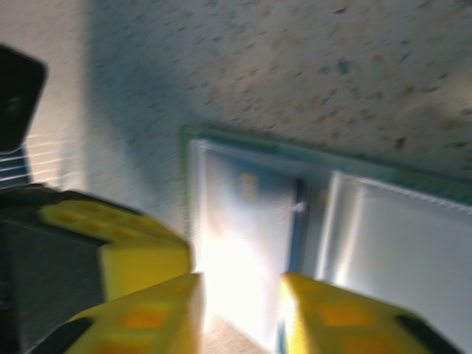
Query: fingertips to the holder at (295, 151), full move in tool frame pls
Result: It's 0.020 m right, 0.034 m up and 0.033 m forward.
